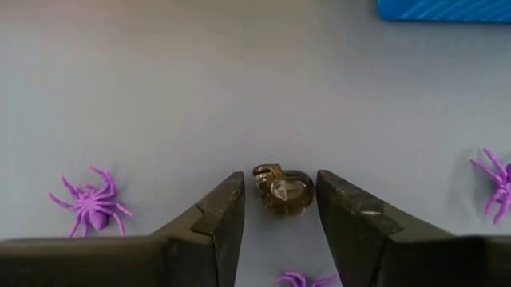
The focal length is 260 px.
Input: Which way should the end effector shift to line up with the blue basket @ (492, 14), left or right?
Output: right
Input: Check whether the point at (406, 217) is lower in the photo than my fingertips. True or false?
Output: True.
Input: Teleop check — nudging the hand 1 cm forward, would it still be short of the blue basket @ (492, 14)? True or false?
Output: True.
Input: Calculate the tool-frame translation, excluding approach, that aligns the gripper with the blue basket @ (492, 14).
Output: 8.9 cm right; 6.8 cm up.
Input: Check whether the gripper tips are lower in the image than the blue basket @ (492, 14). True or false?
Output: True.
